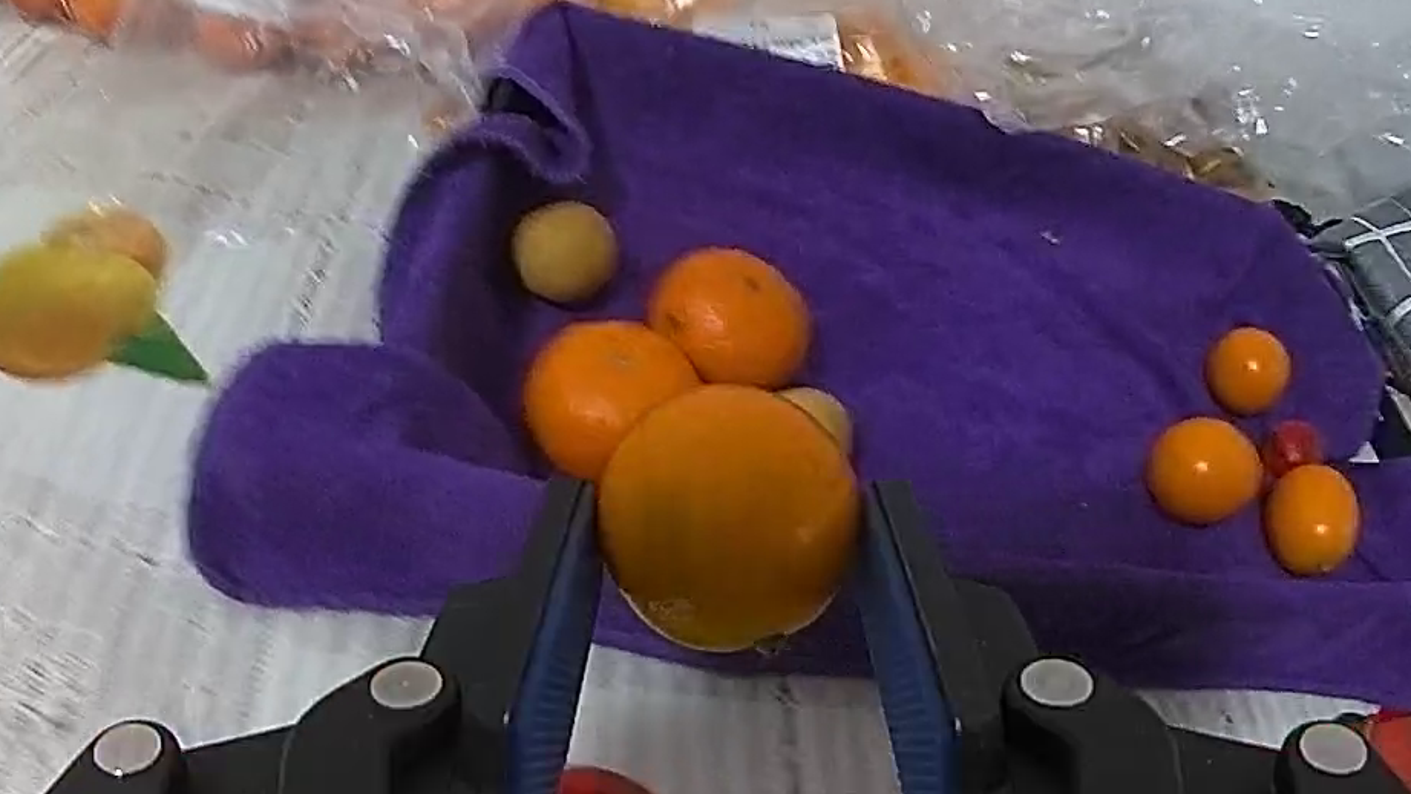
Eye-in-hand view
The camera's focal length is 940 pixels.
- Quick check: width of the smooth orange @ (728, 506)? Roughly is fine. Write numbers in words.
- Three centimetres.
- how far the purple towel @ (1018, 305) from the smooth orange @ (728, 506)
Roughly is fine. Write numbers in words.
- Twenty-three centimetres.
- I'd like to know which is nearer the camera: the purple towel @ (1018, 305) or the smooth orange @ (728, 506).
- The smooth orange.
